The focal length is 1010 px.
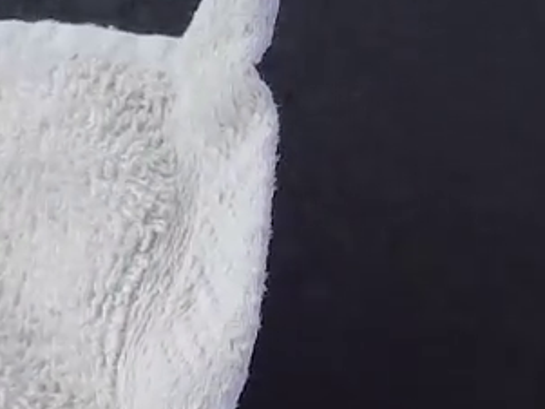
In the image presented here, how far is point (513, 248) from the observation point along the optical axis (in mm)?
207

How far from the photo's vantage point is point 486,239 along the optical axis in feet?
0.684

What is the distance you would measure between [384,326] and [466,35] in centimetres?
7.2

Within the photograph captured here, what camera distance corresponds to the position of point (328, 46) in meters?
0.230

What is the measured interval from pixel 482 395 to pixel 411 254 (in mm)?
34

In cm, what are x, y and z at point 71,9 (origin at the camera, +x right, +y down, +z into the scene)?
(-5.0, -5.0, 24.4)

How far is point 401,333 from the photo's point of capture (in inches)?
8.05

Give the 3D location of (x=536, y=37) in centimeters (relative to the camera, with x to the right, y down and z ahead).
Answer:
(6.3, -4.0, 22.3)

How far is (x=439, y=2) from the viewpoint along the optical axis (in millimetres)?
229

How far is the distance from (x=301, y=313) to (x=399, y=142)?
0.044 meters

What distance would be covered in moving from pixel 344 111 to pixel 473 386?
68 mm

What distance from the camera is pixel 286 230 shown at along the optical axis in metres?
0.216

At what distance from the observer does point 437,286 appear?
0.678 feet

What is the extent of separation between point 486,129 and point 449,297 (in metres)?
0.039

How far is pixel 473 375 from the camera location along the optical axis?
0.199 metres

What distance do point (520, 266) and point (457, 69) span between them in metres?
0.048

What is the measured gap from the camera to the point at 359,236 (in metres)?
0.213

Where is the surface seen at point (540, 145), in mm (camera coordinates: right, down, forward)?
(60, -14, 214)
